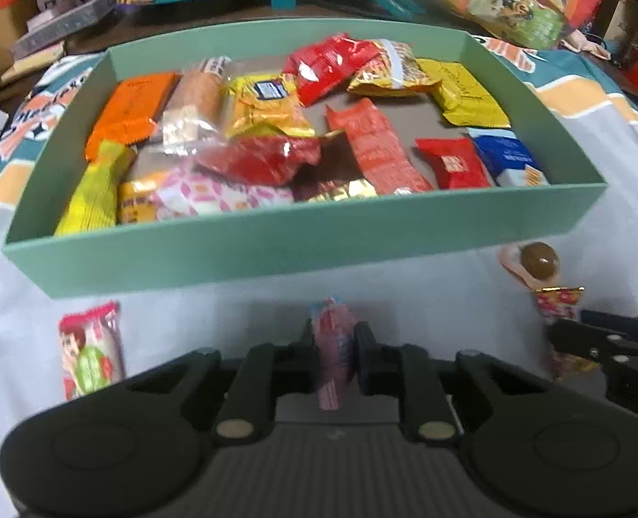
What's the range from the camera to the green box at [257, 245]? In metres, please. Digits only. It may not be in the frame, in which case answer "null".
0.164
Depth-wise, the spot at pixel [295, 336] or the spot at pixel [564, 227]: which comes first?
spot at pixel [295, 336]
